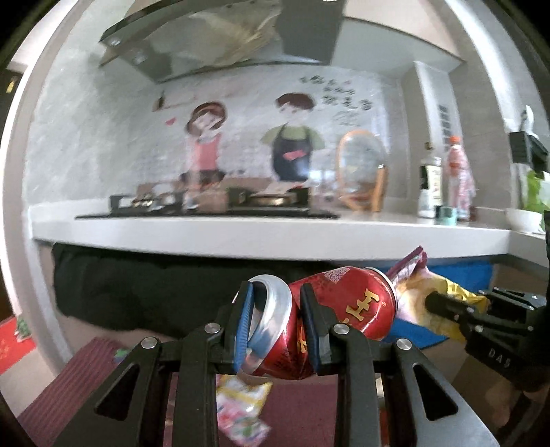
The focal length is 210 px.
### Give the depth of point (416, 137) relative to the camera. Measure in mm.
699 mm.

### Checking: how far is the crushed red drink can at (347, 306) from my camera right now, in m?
0.114 m.

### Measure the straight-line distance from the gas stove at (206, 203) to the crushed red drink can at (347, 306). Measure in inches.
16.4 in.

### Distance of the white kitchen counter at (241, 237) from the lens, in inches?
11.0 in.

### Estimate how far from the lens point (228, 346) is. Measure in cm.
7.0 cm.

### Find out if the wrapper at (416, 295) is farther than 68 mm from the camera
Yes.

